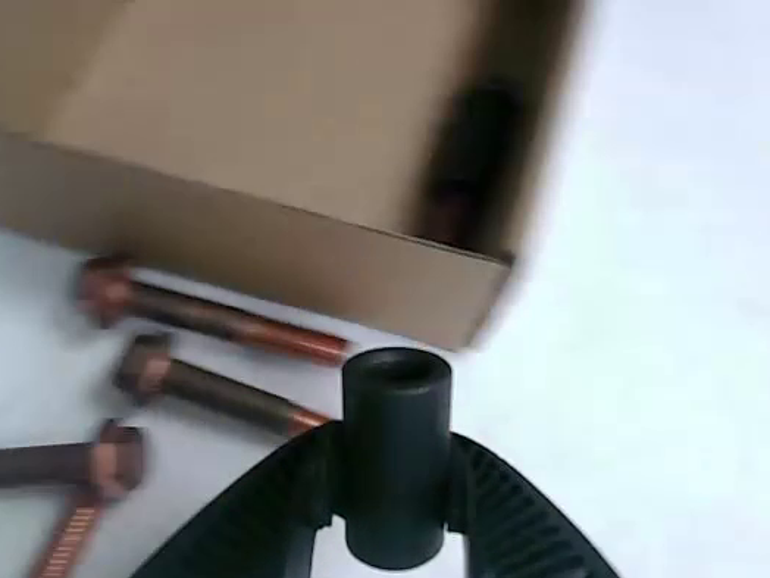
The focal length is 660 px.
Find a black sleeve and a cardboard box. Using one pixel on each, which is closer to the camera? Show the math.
Black sleeve: at (396, 441), depth ≈ 11.3 cm
Cardboard box: at (275, 131), depth ≈ 20.7 cm
Depths: 11.3 < 20.7
Closer to the camera: black sleeve
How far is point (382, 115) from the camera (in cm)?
21.2
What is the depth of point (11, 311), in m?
0.182
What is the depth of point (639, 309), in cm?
19.9
